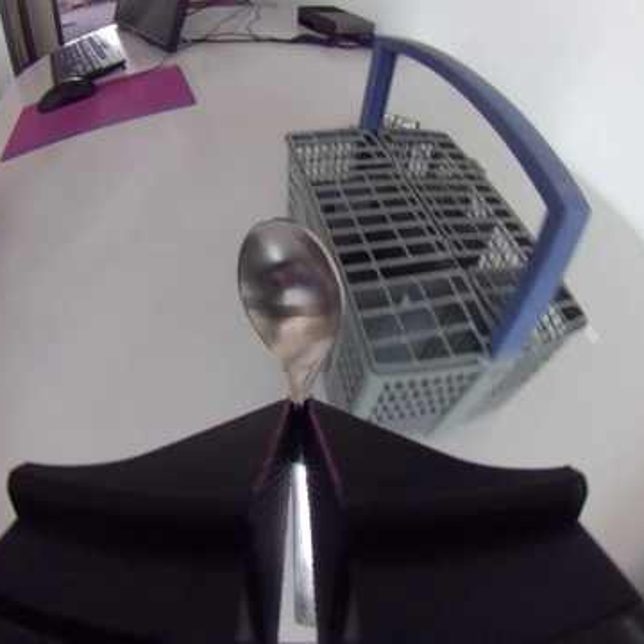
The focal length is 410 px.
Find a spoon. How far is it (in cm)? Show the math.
Location: (290, 285)
Opposite edges: (258, 225), (325, 356)
Span in pixels = √((325 − 258)² + (356 − 225)²) = 147 px
Physical span ≈ 3.8 cm
Distance from the camera = focal length × physical span / span in pixels = 410 × 3.8 / 147 = 10.6 cm
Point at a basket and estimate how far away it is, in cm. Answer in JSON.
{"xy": [433, 247], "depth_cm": 23.1}
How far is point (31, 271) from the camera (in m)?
0.362
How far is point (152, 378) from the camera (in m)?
0.299
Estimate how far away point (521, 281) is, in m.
0.157
